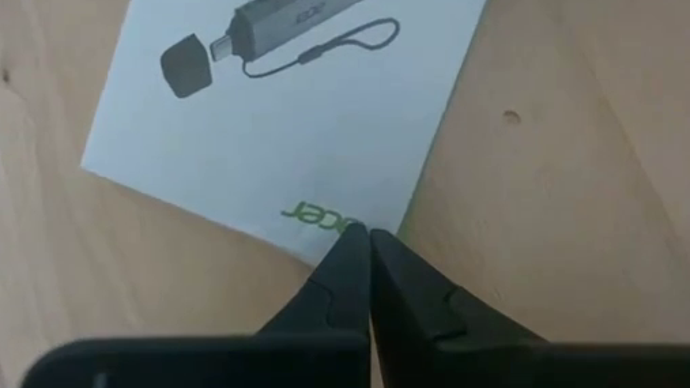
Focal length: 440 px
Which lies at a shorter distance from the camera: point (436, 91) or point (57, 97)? point (436, 91)
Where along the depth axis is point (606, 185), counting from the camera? about 106mm
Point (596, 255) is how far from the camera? about 106mm
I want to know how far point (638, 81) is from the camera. about 107mm
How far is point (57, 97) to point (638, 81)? about 152mm
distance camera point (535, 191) about 108mm
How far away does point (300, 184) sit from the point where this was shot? about 101mm
